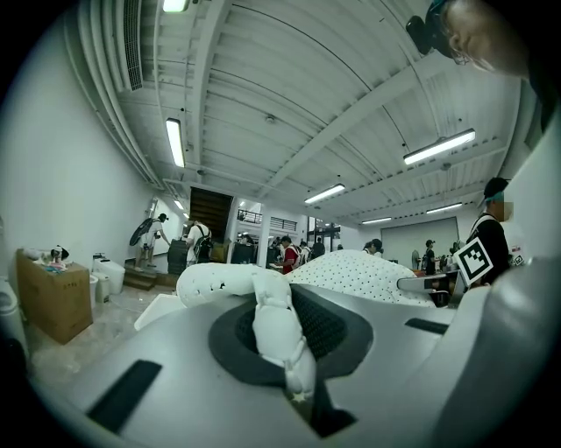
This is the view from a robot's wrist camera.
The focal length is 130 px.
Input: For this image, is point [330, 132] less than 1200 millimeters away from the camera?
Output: nope
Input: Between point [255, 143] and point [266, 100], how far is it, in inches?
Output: about 31.7 inches
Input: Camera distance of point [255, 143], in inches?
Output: about 78.7 inches
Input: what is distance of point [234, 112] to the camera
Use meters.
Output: about 1.415 meters
